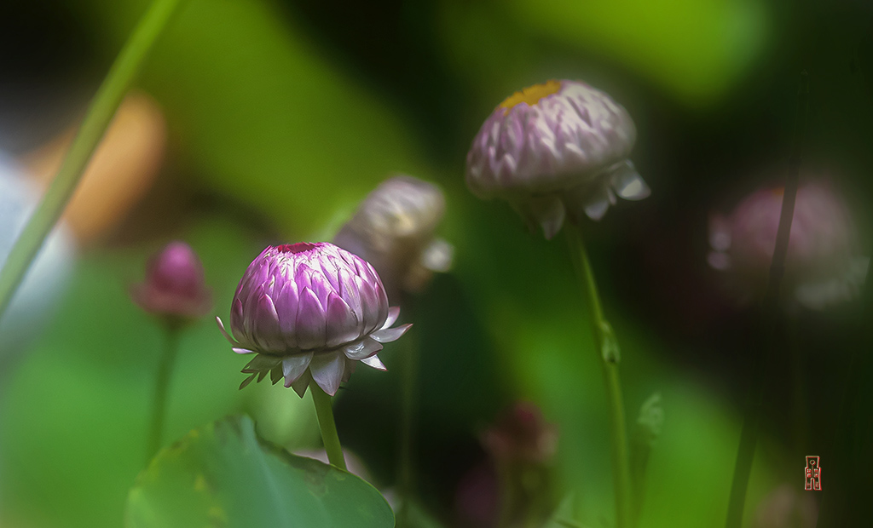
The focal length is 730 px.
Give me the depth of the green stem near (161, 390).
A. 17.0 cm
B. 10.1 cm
A
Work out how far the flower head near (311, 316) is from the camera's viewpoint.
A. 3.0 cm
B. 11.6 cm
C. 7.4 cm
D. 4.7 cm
B
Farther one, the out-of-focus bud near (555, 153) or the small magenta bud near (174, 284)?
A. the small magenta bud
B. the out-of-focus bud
A
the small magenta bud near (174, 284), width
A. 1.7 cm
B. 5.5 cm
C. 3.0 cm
A
